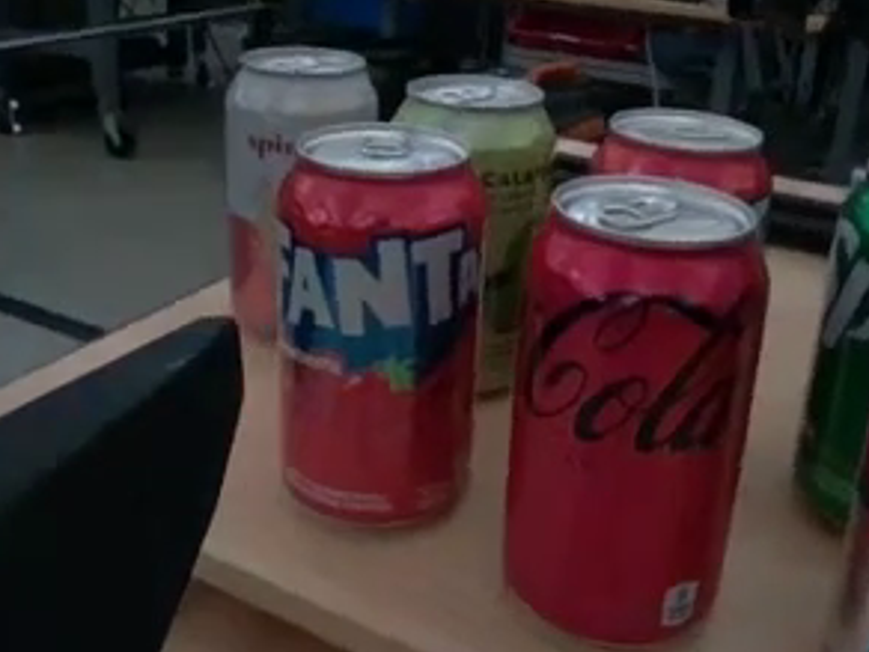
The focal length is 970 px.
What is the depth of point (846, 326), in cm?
30.8
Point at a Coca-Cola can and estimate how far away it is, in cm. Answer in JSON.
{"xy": [632, 400], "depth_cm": 23.8}
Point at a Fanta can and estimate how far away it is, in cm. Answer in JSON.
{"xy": [376, 320], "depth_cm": 28.2}
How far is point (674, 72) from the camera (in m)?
3.409
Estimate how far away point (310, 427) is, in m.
0.301
